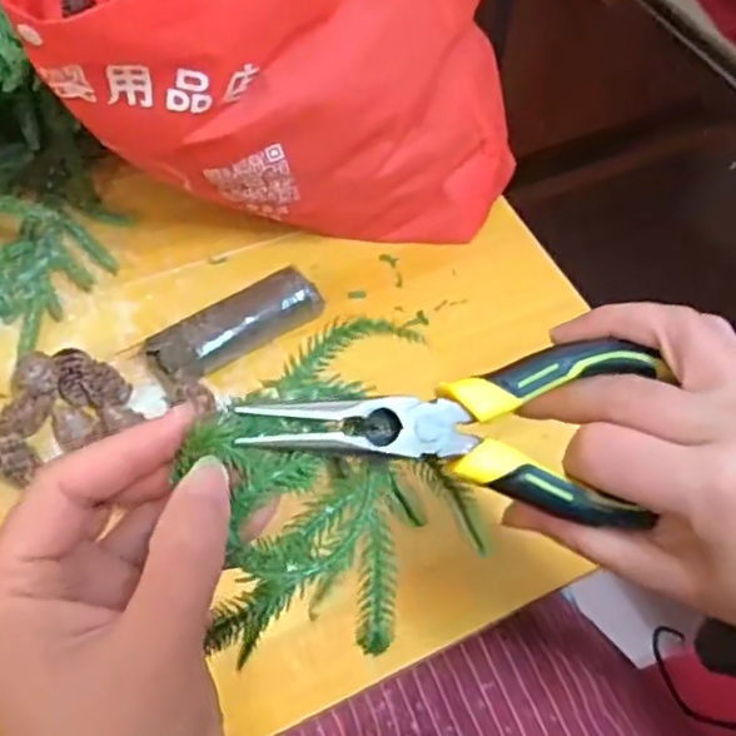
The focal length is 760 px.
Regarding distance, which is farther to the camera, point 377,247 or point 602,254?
point 602,254

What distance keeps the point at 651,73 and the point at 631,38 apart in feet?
0.140

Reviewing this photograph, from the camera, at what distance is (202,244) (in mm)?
535

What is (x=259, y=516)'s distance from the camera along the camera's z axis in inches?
8.71

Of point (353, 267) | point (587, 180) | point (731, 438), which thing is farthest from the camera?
point (587, 180)

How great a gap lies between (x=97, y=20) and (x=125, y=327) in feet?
0.653

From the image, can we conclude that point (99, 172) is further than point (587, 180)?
No

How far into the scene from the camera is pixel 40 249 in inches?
20.30

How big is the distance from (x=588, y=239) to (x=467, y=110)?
1.386ft

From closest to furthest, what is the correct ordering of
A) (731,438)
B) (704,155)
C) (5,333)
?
(731,438), (5,333), (704,155)

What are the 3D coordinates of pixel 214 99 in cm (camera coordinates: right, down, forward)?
(-8.0, -14.0, 39.5)

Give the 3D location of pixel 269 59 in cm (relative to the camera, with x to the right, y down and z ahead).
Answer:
(-5.4, -16.9, 41.5)

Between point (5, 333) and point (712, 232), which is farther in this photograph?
point (712, 232)

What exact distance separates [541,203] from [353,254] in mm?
479

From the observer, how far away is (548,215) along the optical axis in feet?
3.099

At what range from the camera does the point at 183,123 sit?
406mm

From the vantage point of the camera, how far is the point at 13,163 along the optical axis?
20.88 inches

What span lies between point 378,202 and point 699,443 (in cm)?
33.6

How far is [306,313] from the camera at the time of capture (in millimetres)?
490

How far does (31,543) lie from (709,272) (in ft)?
2.354

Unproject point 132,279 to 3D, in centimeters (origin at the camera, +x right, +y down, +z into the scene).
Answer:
(-16.0, -6.0, 51.2)

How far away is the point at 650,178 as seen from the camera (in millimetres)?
780

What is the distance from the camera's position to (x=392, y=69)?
0.473 m
